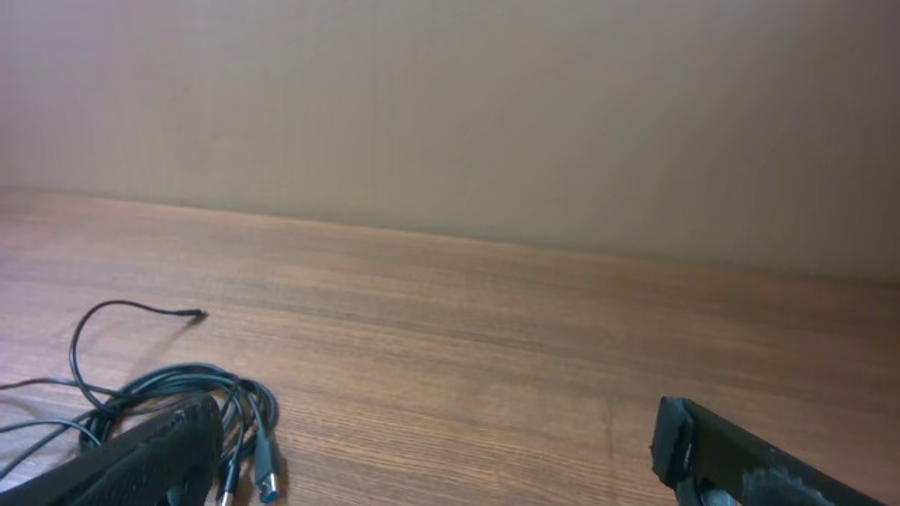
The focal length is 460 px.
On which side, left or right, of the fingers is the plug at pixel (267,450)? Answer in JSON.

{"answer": "left"}

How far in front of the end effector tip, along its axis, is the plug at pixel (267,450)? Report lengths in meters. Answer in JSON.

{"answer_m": 0.139}

